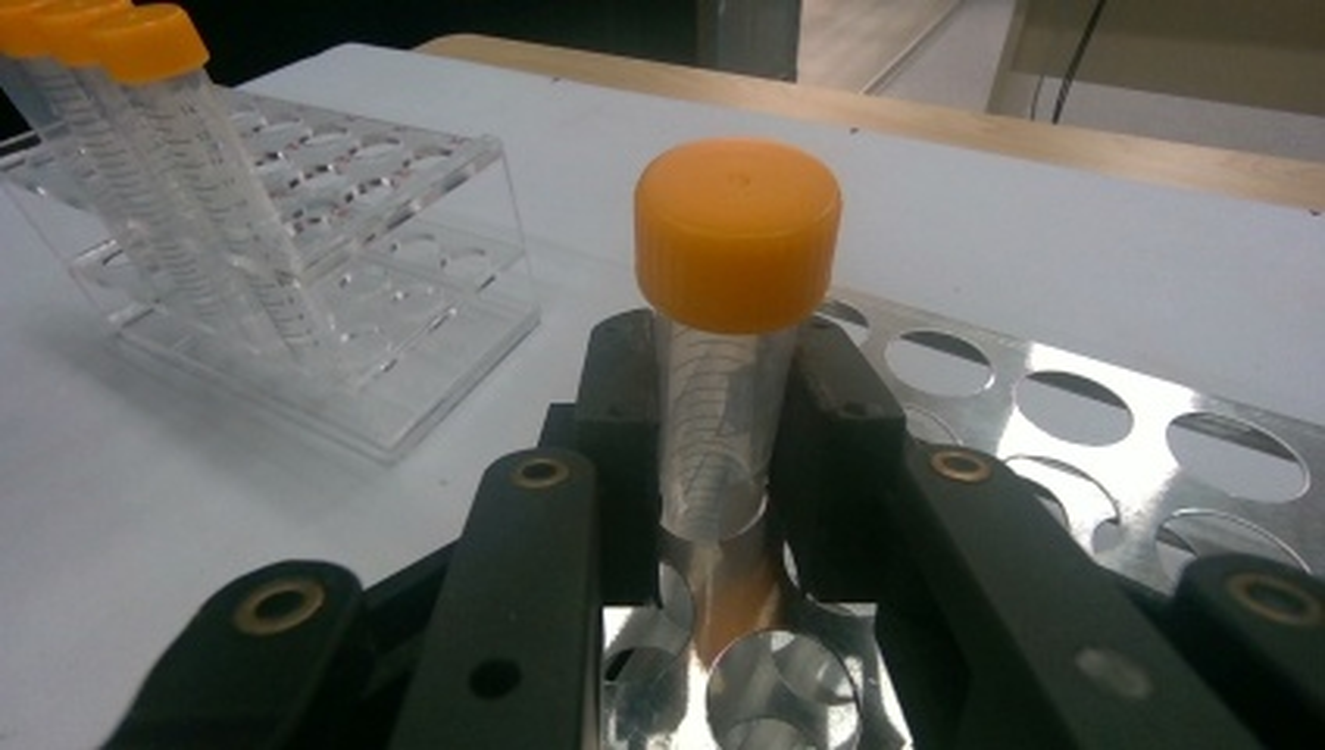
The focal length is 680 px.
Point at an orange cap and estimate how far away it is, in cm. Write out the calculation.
Pixel: (739, 198)
Endpoints: (635, 235), (835, 235)
Apparent size = 835 − 635 = 200 px
Physical size ≈ 1.7 cm
Distance = focal length × physical size / apparent size = 680 × 1.7 / 200 = 5.8 cm
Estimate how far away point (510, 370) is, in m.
0.241
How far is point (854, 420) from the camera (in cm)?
7.5
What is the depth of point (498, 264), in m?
0.236
